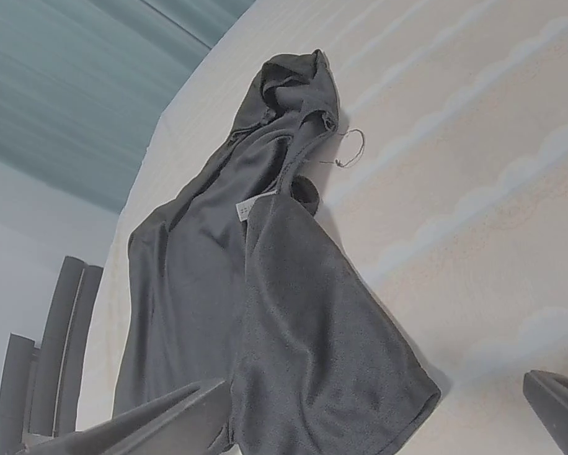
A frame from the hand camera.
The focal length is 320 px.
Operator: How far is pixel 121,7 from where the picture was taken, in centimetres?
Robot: Somewhere near 135.6 cm.
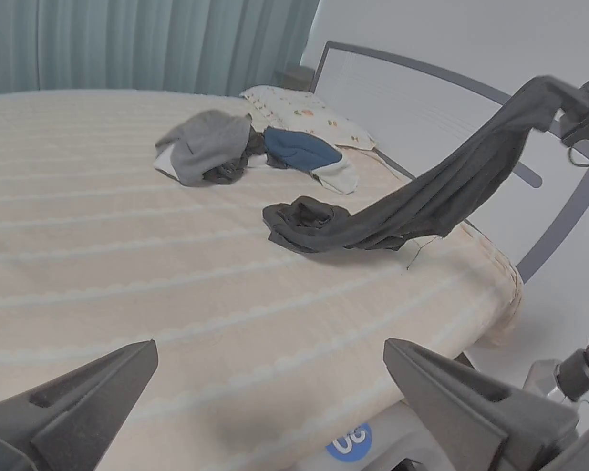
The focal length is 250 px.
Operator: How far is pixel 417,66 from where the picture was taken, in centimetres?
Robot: Somewhere near 82.9 cm.
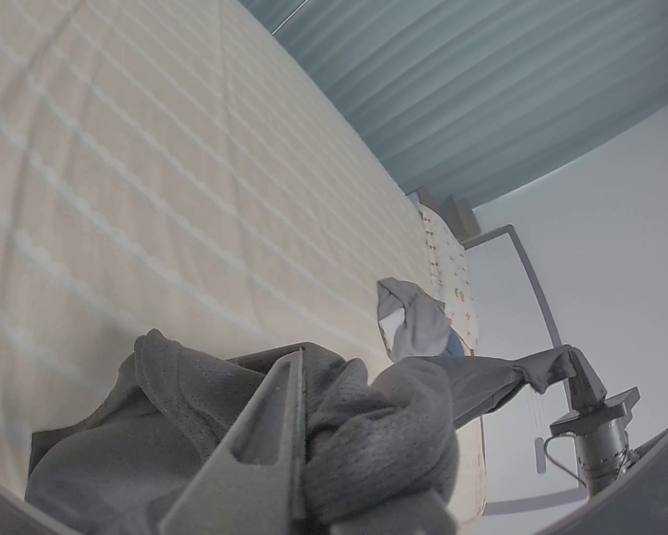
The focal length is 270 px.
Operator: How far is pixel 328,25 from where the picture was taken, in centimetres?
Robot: Somewhere near 98.7 cm.
